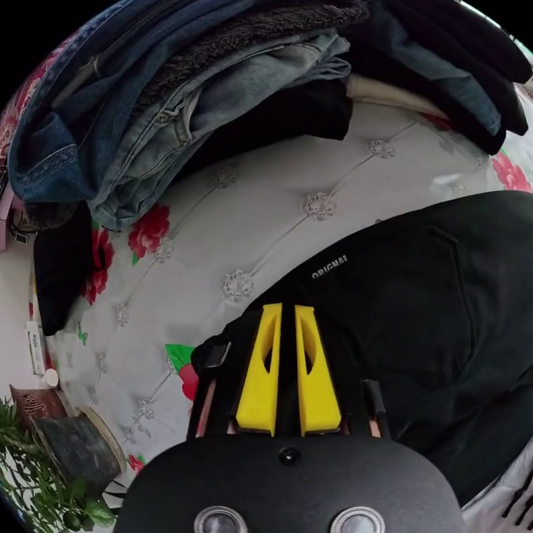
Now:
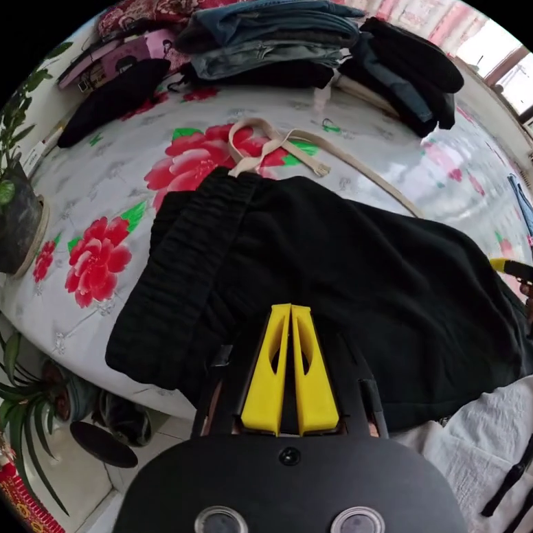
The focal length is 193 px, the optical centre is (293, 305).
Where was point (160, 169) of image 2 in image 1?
hidden
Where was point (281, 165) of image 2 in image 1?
hidden
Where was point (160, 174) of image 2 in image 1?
hidden
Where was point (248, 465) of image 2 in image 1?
on the gripper
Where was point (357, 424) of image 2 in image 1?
on the gripper
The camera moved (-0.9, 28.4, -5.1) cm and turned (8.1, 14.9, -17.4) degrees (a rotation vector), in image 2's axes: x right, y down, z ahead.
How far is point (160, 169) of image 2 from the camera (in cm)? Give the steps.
Match in image 1: hidden, so can't triangulate
Depth ≈ 17.6 cm
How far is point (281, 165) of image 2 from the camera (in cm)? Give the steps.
Match in image 1: hidden, so can't triangulate
Depth ≈ 20.2 cm
